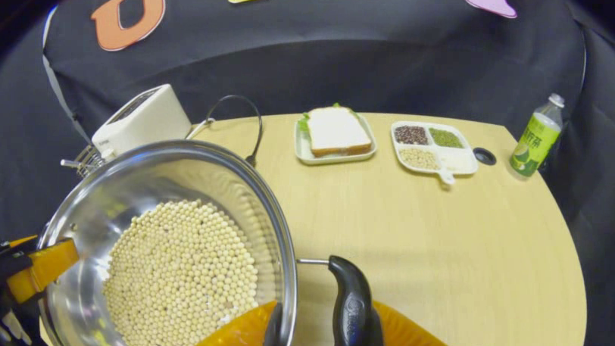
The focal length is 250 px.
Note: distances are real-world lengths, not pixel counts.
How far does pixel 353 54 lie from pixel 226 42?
1.049 ft

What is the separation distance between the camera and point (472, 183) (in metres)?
0.366

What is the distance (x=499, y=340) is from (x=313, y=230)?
32.6 centimetres

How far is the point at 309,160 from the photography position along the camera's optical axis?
1.409 ft

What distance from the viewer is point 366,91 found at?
61.4 centimetres

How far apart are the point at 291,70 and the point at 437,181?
1.505 feet

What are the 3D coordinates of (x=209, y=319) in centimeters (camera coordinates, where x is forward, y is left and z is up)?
(15.4, 8.4, -13.3)

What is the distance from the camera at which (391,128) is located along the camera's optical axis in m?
0.474

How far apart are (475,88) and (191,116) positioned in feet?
2.788

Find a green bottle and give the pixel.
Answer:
(535, 140)

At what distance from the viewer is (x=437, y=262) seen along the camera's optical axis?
0.273 metres

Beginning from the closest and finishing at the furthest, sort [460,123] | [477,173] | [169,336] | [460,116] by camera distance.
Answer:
[169,336] < [477,173] < [460,123] < [460,116]

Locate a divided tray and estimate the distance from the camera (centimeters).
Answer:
[434, 147], 42.2 centimeters

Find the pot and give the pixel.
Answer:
[94, 210]

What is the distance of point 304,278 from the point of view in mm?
281

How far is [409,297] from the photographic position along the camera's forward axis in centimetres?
24.2

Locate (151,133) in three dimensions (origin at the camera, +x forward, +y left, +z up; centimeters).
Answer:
(42.9, 32.4, 10.7)

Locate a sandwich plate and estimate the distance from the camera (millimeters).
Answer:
(335,133), 439 millimeters

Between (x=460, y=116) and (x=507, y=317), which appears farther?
(x=460, y=116)

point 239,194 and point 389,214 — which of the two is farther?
point 389,214

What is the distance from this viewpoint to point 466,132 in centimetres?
48.2
